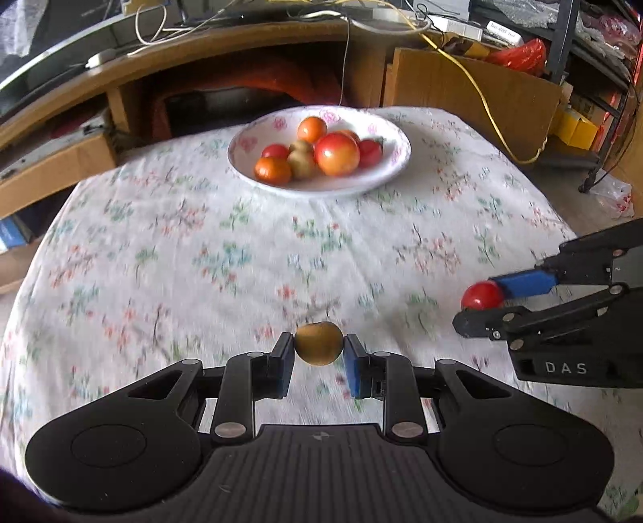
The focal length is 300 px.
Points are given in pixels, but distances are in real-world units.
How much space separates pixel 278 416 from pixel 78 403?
5.56 inches

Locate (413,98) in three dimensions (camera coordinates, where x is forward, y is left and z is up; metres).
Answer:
(0.399, -0.145, 0.271)

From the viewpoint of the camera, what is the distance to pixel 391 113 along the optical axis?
0.39m

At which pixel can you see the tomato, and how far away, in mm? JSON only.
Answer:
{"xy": [481, 296], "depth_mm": 171}

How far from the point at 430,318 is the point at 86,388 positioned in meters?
0.24

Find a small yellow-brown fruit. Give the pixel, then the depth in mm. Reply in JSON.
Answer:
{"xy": [318, 343], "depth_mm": 139}

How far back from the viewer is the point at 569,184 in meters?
0.80

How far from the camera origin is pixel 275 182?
0.25 metres

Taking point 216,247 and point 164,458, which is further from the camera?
point 216,247

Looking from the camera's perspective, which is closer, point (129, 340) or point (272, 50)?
point (129, 340)

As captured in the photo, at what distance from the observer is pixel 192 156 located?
32.9 centimetres

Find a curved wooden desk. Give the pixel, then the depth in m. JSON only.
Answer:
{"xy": [201, 44], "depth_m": 0.272}

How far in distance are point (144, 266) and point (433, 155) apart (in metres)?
0.33

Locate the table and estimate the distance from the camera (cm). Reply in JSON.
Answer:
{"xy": [201, 250], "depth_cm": 23.0}

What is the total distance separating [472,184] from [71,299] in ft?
1.31

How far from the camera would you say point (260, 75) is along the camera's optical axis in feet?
1.27

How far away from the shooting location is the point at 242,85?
0.38 m

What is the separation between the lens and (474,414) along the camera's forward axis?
61mm

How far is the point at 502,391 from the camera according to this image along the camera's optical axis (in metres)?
0.07

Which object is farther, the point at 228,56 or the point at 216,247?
the point at 228,56

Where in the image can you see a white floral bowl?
(386, 169)

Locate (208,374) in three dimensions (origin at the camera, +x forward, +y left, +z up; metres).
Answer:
(0.093, 0.038, -0.035)
